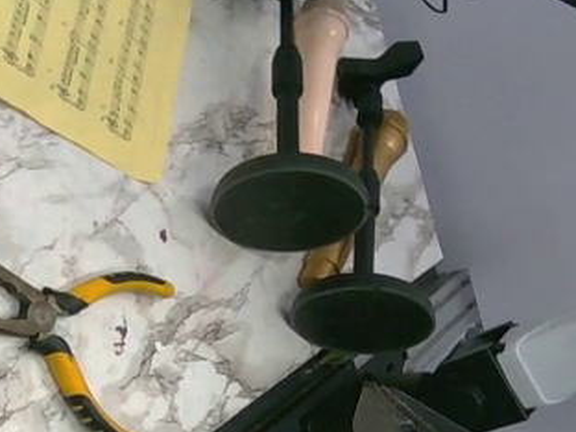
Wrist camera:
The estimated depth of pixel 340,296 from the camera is 54.6 cm.
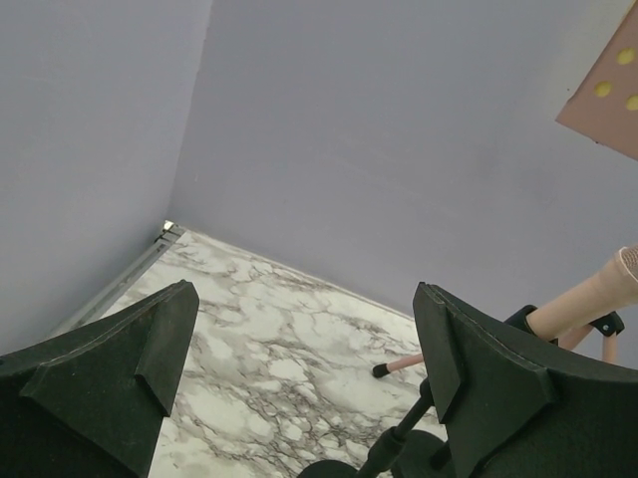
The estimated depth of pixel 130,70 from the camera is 46.6 cm.
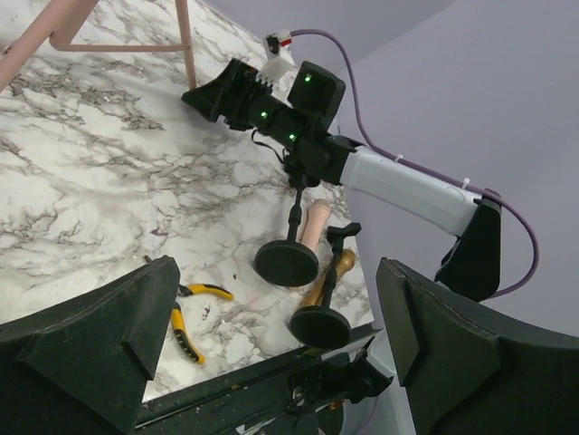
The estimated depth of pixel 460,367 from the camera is 8.1 cm.
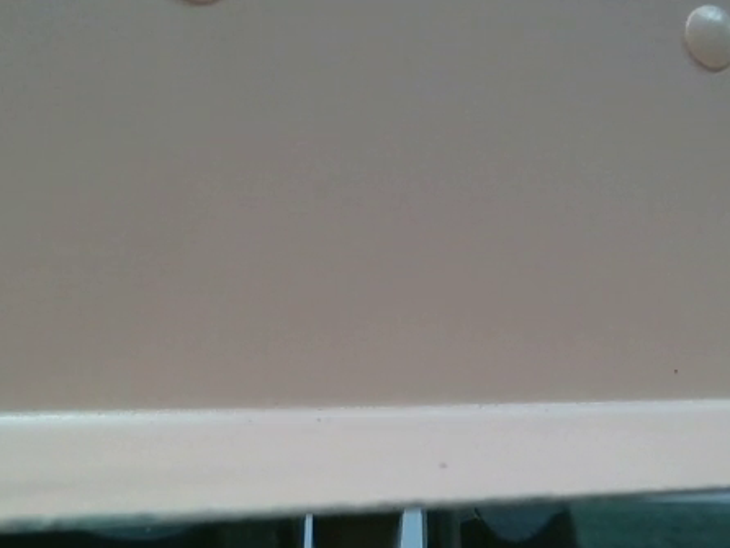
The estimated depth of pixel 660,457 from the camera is 6.8 cm.
